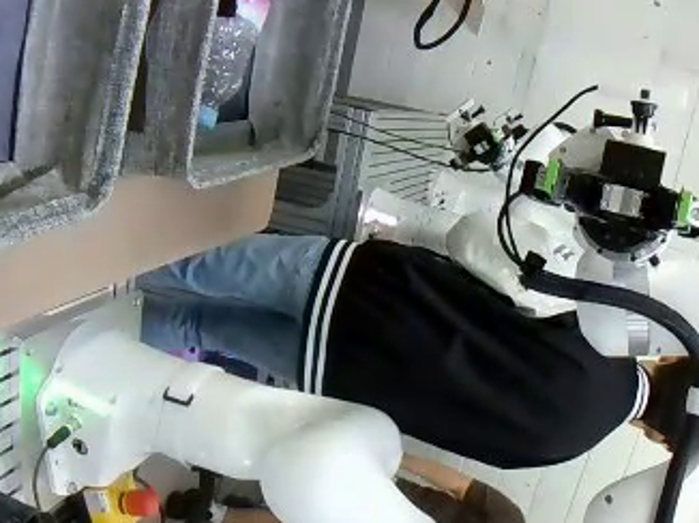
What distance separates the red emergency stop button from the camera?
972 millimetres
